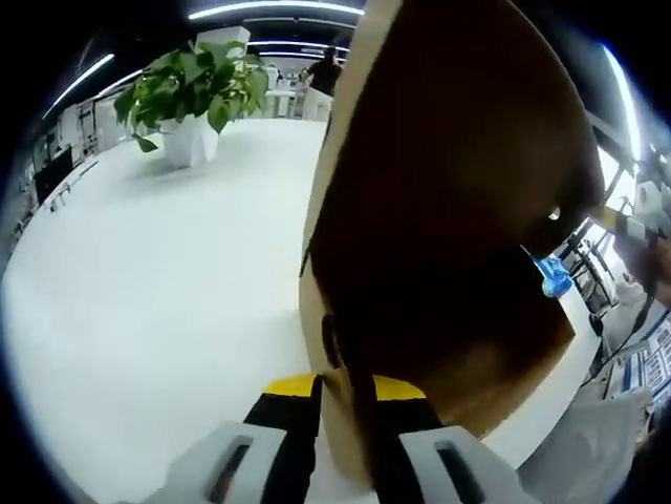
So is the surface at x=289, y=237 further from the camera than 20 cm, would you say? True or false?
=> true
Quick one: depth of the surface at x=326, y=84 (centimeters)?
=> 180 cm
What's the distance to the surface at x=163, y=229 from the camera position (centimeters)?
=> 23 cm
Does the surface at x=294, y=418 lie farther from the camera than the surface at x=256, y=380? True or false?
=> false
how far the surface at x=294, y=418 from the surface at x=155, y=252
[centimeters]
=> 27 cm
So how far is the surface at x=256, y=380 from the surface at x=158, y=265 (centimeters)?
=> 18 cm
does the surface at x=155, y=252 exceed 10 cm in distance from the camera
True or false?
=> true
